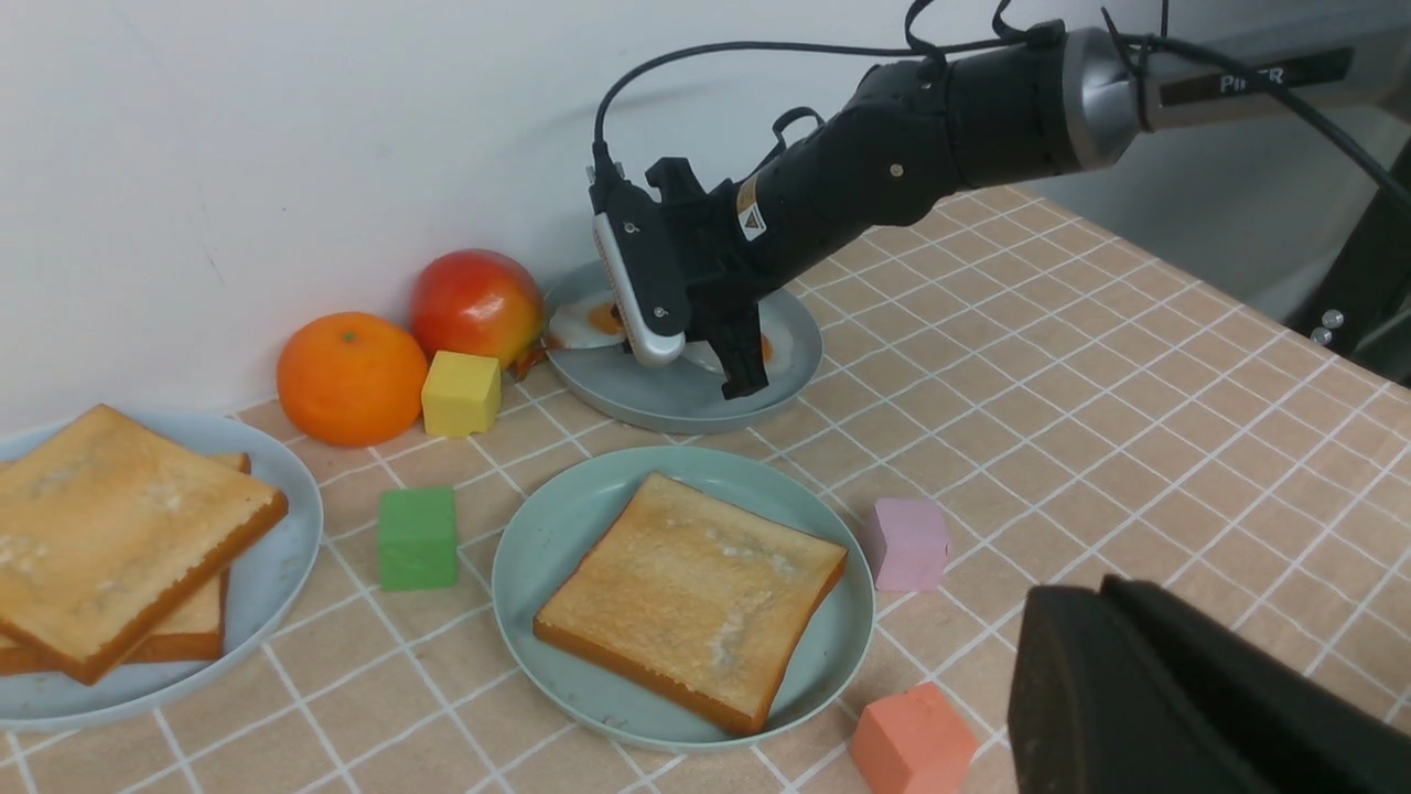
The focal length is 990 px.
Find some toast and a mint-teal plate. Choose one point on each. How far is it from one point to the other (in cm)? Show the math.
Toast: at (684, 608), depth: about 47.3 cm
Mint-teal plate: at (566, 516), depth: about 52.8 cm
Difference in the image plane: about 7.4 cm
Depth difference = 52.8 - 47.3 = 5.5 cm
Total distance = sqrt(difference in the image plane^2 + depth difference^2) = sqrt(7.4^2 + 5.5^2) = 9.2 cm
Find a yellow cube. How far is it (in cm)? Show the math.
Position in the image: (458, 389)
Edge pixels: (454, 436), (467, 356)
Size in the image = sqrt((467 - 454)^2 + (436 - 356)^2) = 81 px
Real size: about 4.7 cm
Distance from the camera = focal length * real size / size in the image = 990 * 4.7 / 81 = 57.4 cm
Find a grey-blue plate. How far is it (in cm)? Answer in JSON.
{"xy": [668, 400], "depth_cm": 61.9}
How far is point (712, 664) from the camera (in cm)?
44.9
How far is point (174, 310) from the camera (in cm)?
52.0
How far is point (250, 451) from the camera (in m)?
0.524
